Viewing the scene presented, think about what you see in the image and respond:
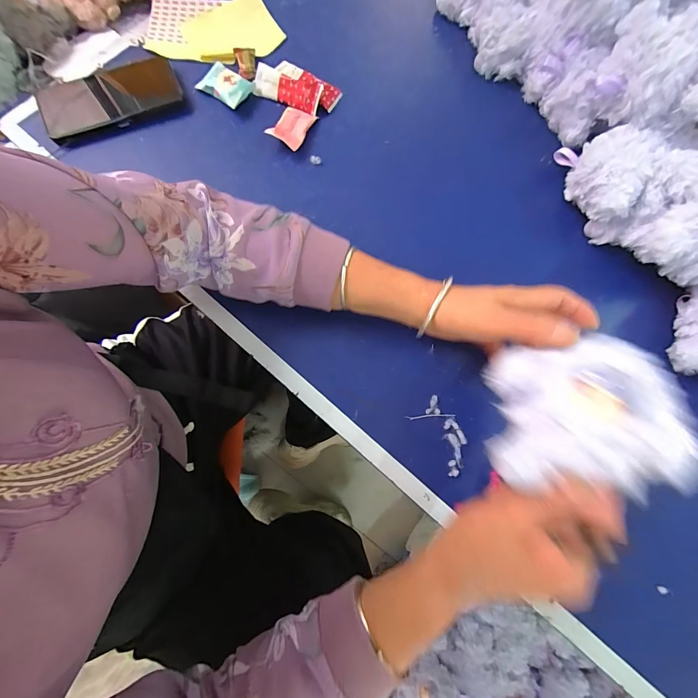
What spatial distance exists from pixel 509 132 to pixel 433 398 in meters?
0.390

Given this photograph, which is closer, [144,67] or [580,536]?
[580,536]

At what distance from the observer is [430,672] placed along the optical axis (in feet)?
2.153

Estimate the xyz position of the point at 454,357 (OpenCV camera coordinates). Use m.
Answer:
(0.118, 0.009, 0.362)

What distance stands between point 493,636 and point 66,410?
0.886 meters

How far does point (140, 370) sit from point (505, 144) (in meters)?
0.580

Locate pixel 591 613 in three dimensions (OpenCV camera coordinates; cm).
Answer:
(23.0, 25.0, 30.5)

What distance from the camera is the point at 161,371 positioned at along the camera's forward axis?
1.438 feet

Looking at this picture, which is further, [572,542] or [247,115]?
[247,115]

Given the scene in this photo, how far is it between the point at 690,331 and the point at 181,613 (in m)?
0.641

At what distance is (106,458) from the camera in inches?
10.01

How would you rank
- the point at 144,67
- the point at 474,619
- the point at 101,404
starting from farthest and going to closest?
the point at 474,619, the point at 144,67, the point at 101,404

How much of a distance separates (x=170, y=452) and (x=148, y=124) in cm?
41.0

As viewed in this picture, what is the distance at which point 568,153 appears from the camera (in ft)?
1.311

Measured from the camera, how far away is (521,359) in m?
0.254

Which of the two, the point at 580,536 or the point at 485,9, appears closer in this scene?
the point at 580,536

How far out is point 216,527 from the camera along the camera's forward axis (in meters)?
0.400

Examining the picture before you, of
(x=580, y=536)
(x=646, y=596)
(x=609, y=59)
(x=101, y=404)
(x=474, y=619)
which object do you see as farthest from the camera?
(x=474, y=619)

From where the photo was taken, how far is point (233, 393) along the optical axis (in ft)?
1.585

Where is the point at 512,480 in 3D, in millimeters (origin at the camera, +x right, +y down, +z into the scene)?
(110, 88, 216)

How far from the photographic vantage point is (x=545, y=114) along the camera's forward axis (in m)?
0.428

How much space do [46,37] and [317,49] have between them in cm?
36.2

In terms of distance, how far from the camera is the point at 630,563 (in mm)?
314
